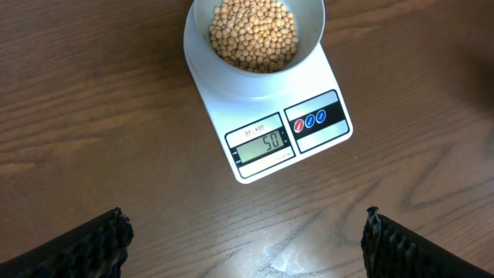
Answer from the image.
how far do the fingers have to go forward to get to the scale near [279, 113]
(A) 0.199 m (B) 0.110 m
(A)
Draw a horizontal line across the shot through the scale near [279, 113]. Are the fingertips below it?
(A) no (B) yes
(B)
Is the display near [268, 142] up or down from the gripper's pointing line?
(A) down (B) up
(A)
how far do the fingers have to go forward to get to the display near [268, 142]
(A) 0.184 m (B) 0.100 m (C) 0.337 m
(A)
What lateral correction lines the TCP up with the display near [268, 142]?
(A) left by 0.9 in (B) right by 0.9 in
(B)
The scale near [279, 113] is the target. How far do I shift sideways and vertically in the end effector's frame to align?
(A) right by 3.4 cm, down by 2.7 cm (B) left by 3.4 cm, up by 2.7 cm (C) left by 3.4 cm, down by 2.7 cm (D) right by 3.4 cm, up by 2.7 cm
(A)
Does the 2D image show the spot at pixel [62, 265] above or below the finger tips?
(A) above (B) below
(B)
